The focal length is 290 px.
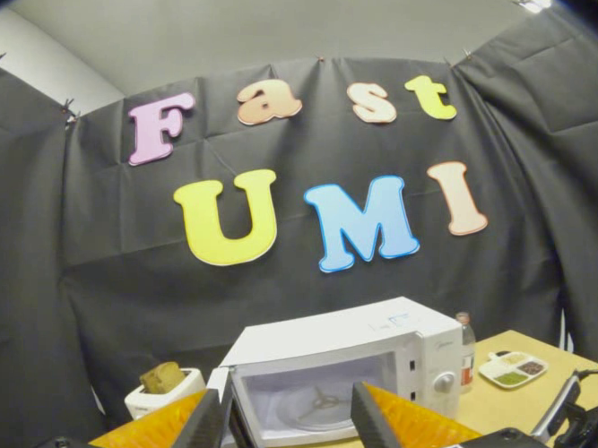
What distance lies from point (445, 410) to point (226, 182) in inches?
38.13

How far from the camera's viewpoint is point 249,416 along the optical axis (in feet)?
1.388

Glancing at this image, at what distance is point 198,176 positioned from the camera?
3.118 feet

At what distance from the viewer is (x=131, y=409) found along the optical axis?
0.406 metres

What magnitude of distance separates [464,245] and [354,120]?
2.224ft

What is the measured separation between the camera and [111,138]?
3.154 ft

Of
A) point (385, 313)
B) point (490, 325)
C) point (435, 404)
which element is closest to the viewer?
point (435, 404)

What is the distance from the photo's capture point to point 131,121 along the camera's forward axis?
1004 mm

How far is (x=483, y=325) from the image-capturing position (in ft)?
2.760

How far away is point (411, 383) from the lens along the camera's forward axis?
0.417 m

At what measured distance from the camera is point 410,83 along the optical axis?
3.738 ft

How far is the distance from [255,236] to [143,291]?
1.375 feet

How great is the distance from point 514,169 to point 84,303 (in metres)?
1.781

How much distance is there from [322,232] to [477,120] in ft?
3.231

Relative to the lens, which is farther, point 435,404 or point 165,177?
point 165,177

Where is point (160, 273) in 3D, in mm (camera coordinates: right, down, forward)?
(-439, 170, 823)

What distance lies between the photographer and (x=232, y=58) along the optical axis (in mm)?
1795

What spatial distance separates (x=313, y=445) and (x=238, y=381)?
0.255 meters

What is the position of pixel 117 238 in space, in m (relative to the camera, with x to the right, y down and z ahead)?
(-0.613, 0.038, 0.830)

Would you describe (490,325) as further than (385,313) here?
Yes

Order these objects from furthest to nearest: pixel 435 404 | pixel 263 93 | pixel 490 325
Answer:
pixel 263 93, pixel 490 325, pixel 435 404

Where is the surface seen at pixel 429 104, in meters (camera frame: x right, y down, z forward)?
(0.599, -0.641, 1.115)

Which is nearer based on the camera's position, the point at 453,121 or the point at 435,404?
the point at 435,404
